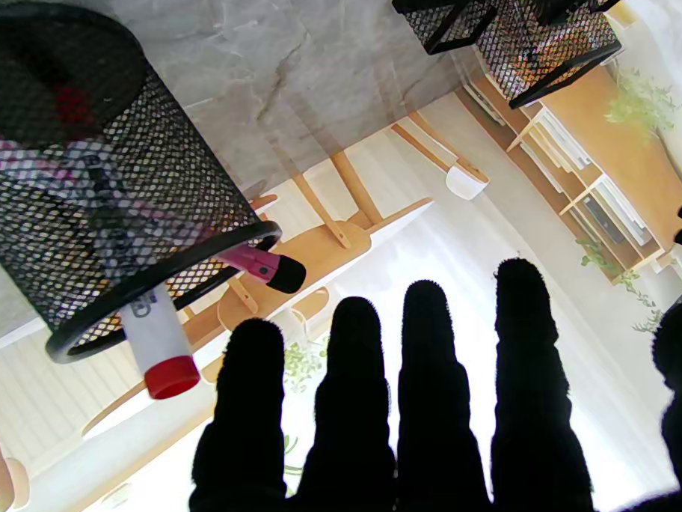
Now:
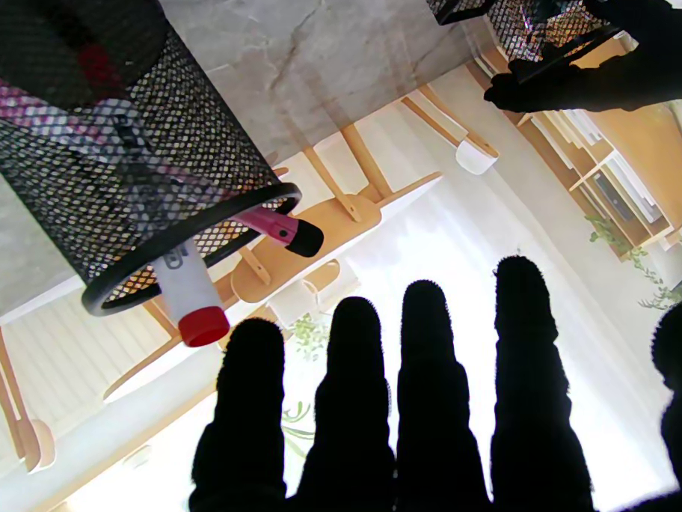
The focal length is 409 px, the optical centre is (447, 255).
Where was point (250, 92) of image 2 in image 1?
[235, 123]
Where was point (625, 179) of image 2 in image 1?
[614, 202]
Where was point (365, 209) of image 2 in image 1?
[354, 235]
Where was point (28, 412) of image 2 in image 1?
[3, 450]
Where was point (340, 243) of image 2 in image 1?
[328, 271]
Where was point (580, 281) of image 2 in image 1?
[573, 306]
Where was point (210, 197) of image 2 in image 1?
[186, 236]
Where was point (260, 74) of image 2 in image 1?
[246, 106]
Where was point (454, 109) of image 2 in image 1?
[443, 135]
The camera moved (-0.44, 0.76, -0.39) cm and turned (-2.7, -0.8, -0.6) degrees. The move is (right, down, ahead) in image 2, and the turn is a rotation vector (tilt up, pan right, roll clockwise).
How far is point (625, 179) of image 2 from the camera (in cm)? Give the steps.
In image 1: (614, 202)
Lens distortion: small
With the camera's turn undone = (614, 202) rotated by (2.7, 0.8, 0.6) degrees = (623, 184)
Shift in y = 184 - 179 = 5 px, too small to triangulate
Depth ≈ 56.6 cm
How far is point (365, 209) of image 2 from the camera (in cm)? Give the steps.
In image 1: (354, 235)
Lens distortion: small
With the camera's turn undone = (354, 235) rotated by (2.7, 0.8, 0.6) degrees = (360, 215)
Shift in y = 215 - 209 = 6 px, too small to triangulate
Depth ≈ 46.8 cm
